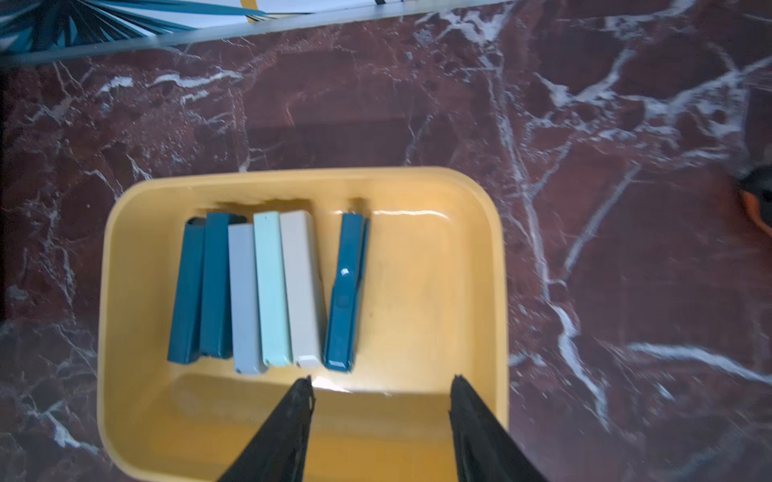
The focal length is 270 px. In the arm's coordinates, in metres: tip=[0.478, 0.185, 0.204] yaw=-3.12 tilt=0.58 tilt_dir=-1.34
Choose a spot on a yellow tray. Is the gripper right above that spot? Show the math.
Yellow tray: pixel (181, 417)
Going straight down, the gripper lands at: (404, 309)
Error right in the picture ≈ -0.238 m
Error up in the picture ≈ -0.113 m
Picture right, in the arm's axes = (cos(yaw), sin(yaw)) = (cos(-3.12), sin(-3.12)) = (-1.000, -0.022)
Picture up, in the arm's axes = (-sin(yaw), cos(yaw)) = (0.022, -1.000)
Move = error right × picture right + error up × picture up = -0.238 × (-1.000, -0.022) + (-0.113) × (0.022, -1.000) = (0.236, 0.118) m
New position = tip + move = (0.478, 0.185) + (0.236, 0.118) = (0.714, 0.303) m
Distance to move = √(0.236² + 0.118²) = 0.264 m
Lined up (within 0.02 m)? 0.264 ≥ 0.02, so no
